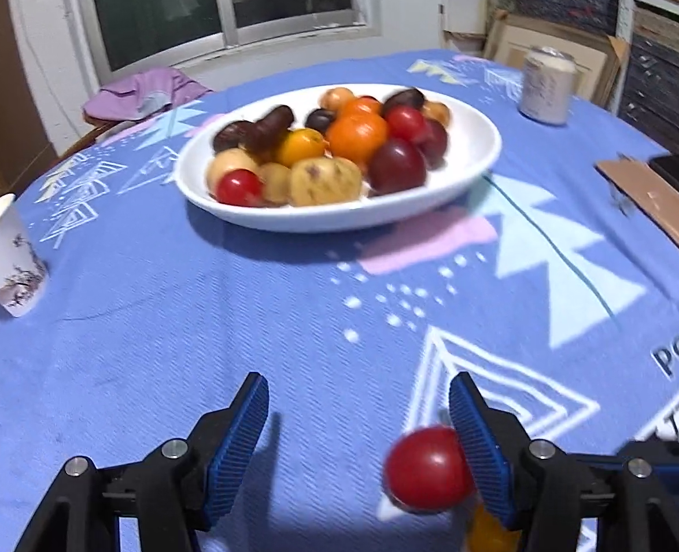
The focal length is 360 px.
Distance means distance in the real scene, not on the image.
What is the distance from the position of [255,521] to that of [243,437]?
52mm

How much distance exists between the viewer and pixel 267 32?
3.824 ft

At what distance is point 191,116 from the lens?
0.442 metres

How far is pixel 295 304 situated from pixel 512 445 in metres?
0.133

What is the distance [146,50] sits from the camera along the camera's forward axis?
1.060 meters

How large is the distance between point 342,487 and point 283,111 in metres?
0.229

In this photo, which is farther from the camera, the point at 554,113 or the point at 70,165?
the point at 70,165

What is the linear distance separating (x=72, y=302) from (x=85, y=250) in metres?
0.066

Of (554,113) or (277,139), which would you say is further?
(554,113)

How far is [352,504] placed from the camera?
11.3cm

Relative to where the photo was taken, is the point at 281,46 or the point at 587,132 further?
the point at 281,46

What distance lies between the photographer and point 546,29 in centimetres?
94.9

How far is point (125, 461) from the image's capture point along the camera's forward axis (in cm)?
12.8

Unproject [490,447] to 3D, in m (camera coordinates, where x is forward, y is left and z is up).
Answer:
(0.075, -0.037, -0.042)

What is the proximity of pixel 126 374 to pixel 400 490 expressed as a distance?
151mm

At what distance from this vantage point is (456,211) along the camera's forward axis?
0.228 m

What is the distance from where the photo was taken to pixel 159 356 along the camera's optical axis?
0.559ft

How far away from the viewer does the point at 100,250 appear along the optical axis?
25.0 centimetres

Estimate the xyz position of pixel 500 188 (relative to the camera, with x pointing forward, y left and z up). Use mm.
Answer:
(245, -121, 67)

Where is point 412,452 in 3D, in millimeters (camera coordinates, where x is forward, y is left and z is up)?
(103, -23, -57)

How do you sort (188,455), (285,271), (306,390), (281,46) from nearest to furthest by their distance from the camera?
1. (188,455)
2. (306,390)
3. (285,271)
4. (281,46)

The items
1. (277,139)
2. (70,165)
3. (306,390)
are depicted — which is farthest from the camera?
(70,165)

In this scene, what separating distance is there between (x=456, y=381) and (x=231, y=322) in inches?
4.75
